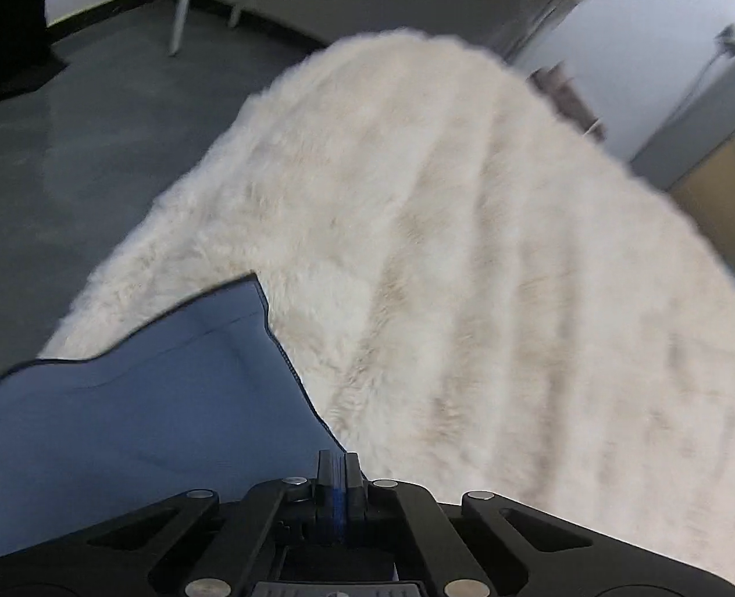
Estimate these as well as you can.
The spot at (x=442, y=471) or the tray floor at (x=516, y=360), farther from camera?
No tray floor in view, so I can't say.

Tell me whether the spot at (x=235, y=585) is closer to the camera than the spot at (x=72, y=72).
yep

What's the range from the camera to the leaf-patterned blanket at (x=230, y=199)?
I'd need a view that shows the leaf-patterned blanket, and this one doesn't.

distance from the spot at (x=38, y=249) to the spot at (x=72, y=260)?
about 10 cm

